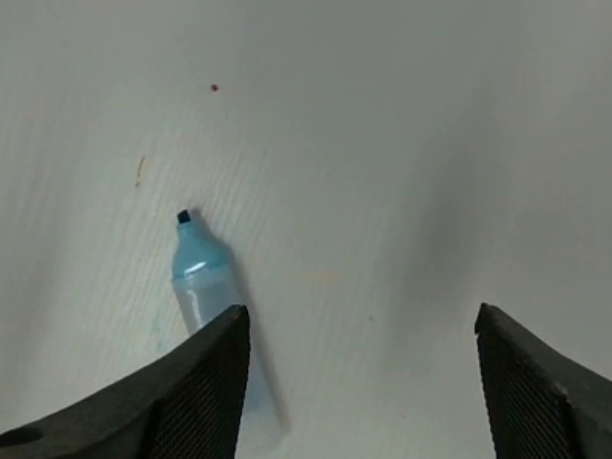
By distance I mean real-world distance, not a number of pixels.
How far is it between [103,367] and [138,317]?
2.7 centimetres

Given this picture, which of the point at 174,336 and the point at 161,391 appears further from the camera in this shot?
the point at 174,336

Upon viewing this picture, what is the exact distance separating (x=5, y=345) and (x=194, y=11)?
0.159m

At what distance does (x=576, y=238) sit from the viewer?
0.234 m

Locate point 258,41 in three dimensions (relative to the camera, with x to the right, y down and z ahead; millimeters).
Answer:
(-18, -73, 241)

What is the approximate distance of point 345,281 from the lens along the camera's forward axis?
247 mm

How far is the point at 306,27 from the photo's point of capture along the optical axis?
0.238 m

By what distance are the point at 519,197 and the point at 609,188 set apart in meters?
0.036

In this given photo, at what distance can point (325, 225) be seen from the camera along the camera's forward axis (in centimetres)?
24.6

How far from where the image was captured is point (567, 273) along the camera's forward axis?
0.235m

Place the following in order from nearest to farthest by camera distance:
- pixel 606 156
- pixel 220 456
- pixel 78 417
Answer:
pixel 78 417 → pixel 220 456 → pixel 606 156

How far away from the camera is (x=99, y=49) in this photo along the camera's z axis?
9.83 inches

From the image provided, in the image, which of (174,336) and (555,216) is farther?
(174,336)

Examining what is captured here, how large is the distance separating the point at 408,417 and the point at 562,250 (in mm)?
93

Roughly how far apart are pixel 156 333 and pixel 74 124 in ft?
0.298

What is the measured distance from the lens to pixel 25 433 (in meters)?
0.081

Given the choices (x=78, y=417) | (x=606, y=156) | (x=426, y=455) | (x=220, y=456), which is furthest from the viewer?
(x=426, y=455)

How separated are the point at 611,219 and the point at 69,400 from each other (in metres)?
0.236

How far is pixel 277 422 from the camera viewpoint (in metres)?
0.257

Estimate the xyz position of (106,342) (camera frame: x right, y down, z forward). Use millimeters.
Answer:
(-82, 47, 262)

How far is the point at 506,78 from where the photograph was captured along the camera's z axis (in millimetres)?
231

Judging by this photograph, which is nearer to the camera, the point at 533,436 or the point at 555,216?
the point at 533,436

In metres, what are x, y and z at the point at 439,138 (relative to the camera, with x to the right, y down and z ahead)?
(0.053, -0.036, 0.236)
